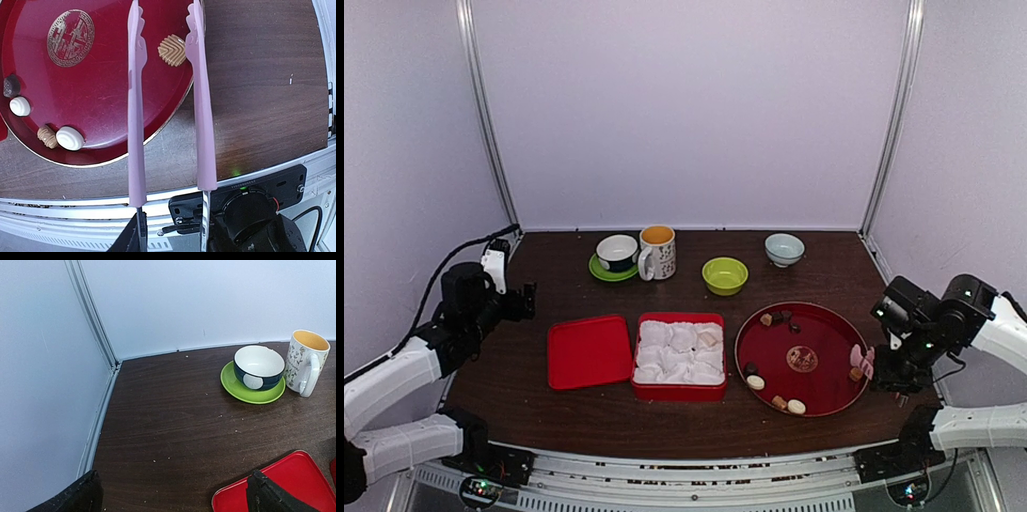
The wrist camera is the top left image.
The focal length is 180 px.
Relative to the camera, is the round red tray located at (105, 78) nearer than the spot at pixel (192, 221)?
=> yes
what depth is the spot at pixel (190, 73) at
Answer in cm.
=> 16.1
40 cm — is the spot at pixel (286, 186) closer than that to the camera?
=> yes
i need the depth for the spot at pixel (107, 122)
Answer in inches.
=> 7.7
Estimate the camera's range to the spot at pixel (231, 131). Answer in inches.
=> 7.7
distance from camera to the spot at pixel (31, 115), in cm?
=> 19.7
